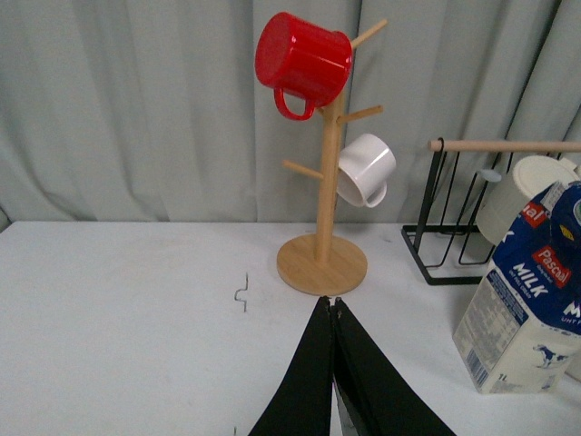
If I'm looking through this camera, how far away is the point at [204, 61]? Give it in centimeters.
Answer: The camera is 43.7 cm from the point at [204, 61].
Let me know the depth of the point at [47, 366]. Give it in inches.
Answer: The camera is 14.5 in from the point at [47, 366].
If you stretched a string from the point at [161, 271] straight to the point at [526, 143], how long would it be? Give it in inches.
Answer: I'd say 19.9 in.
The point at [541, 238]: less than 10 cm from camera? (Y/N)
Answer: N.
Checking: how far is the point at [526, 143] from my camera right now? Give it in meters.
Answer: 0.448 m or so.
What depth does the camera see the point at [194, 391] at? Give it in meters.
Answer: The point at [194, 391] sits about 0.349 m away.
